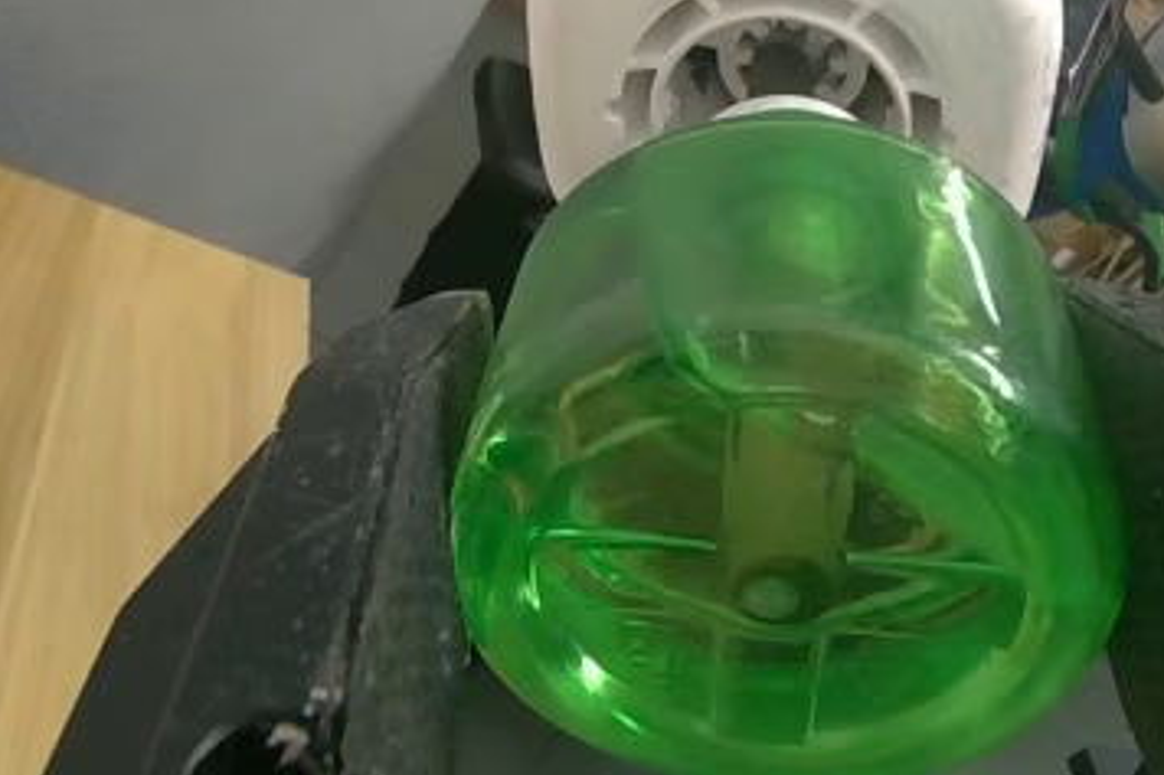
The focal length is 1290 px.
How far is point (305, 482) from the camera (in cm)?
7.0
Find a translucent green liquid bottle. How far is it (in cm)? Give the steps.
Pixel: (789, 537)
Endpoints: (455, 502), (1086, 412)
Size in the image = √((1086 - 455)² + (502 - 412)²) = 637 px
True size ≈ 4.0 cm
Distance = focal length · true size / size in the image = 1290 · 4.0 / 637 = 8.1 cm
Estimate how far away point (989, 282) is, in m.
0.086
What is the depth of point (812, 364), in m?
0.075
